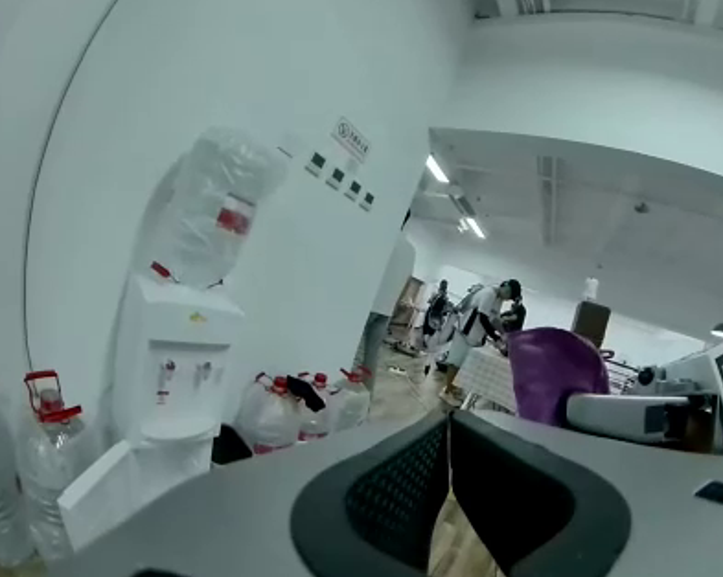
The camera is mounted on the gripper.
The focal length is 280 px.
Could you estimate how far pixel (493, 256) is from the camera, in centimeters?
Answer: 489.0 cm
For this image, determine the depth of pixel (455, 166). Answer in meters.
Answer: 3.908 m
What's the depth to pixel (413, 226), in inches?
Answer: 200.8 in
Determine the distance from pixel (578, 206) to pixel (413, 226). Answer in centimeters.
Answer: 292.7 cm
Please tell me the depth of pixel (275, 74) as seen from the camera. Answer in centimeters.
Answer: 89.7 cm
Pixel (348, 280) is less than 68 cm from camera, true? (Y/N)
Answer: N
